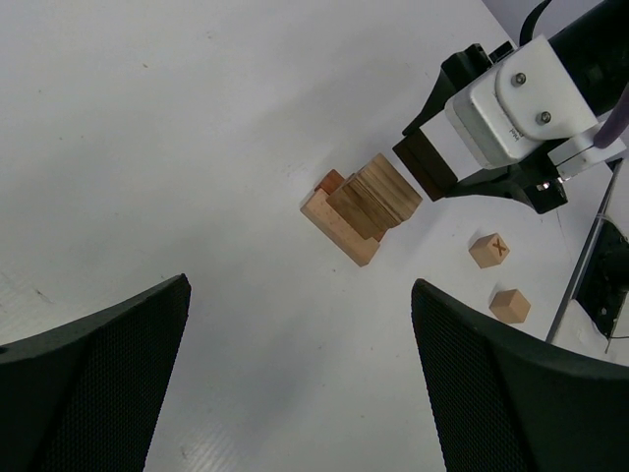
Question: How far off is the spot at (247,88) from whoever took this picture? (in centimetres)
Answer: 41.1

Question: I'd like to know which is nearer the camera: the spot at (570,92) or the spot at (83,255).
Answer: spot at (570,92)

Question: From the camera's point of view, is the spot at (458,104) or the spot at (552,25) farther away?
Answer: spot at (552,25)

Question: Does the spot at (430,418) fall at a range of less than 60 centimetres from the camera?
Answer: yes

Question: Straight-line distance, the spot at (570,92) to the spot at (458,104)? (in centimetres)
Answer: 4.6

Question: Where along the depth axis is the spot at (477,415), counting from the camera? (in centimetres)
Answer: 8.8

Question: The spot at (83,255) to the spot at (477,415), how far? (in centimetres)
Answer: 30.5

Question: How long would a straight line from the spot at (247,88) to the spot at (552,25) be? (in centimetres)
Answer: 61.1

